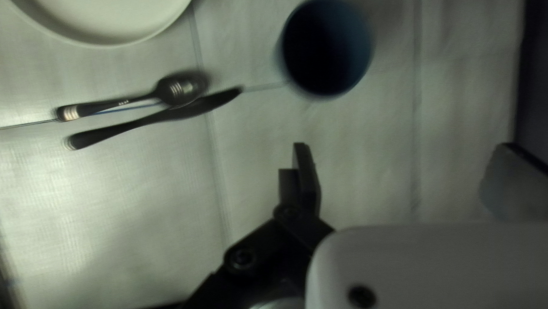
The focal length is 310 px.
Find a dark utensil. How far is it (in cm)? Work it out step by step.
Position in the image: (204, 104)
Opposite edges: (67, 144), (237, 95)
Size in pixels = √((237 - 67)² + (144 - 95)²) = 177 px
Actual size ≈ 23.5 cm
Distance from the camera = focal length × actual size / size in pixels = 310 × 23.5 / 177 = 41.2 cm
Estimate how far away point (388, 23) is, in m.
0.422
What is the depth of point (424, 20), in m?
0.428
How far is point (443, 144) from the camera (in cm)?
48.6
